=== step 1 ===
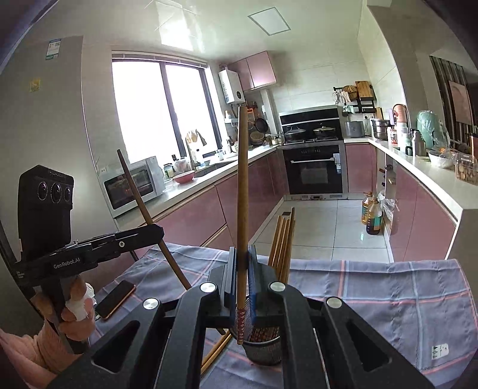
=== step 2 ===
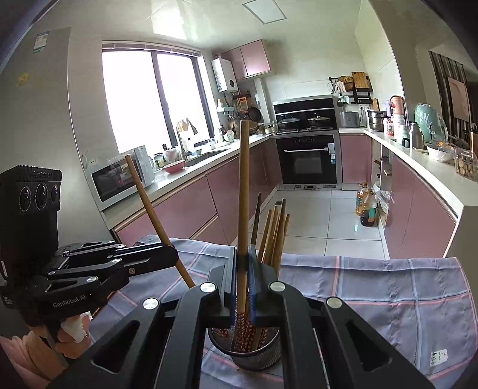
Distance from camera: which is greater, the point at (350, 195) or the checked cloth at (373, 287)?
the point at (350, 195)

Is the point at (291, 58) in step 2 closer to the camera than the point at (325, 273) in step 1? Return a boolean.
false

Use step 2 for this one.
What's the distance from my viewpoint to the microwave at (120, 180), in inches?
33.8 inches

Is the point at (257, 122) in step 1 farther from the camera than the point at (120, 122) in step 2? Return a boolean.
true

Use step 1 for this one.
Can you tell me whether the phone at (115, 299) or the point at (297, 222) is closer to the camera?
the phone at (115, 299)

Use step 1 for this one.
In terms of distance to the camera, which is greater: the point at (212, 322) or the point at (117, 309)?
the point at (117, 309)

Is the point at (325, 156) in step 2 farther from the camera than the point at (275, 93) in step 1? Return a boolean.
false

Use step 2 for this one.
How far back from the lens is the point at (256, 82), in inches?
94.3 inches

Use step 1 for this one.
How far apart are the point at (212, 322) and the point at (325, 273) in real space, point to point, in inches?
13.6 inches

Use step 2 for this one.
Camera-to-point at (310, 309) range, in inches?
2.7 inches

